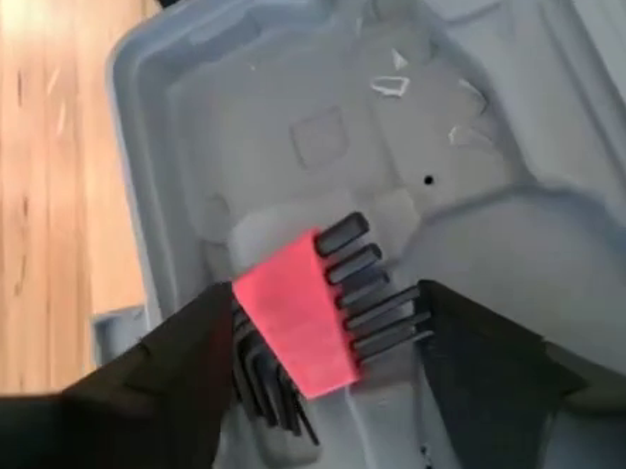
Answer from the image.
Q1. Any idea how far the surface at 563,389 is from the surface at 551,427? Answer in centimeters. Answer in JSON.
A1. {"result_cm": 0.6}

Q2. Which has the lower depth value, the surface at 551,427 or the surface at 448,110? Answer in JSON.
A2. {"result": "surface at 551,427"}

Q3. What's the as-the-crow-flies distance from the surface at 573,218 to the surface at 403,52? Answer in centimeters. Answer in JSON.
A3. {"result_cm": 6.4}

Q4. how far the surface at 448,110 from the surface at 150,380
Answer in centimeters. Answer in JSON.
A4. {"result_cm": 10.4}

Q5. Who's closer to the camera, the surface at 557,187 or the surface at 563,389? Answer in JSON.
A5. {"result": "surface at 563,389"}

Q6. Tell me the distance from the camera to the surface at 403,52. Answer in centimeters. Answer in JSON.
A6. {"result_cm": 13.3}

